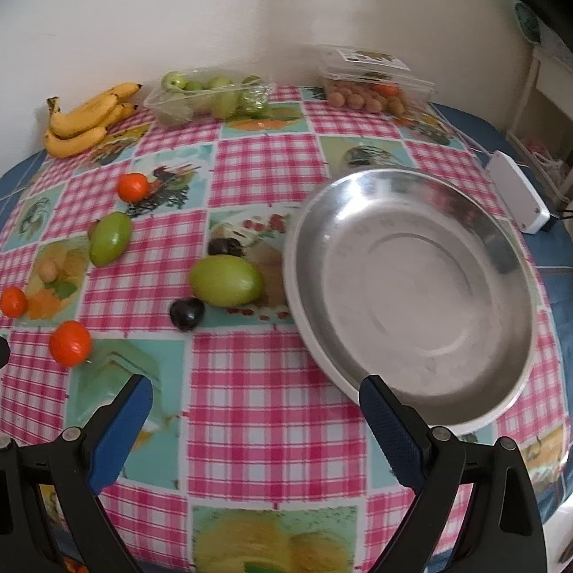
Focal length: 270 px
[request] If the green mango stays put, which way does the steel bowl at (x=409, y=282) go to reach it, right or left?
a) right
b) left
[reply] b
[request] Is the green mango narrow enough to be grasped by fingers that can open only to 2 centimeters?
a) No
b) Yes
[reply] a
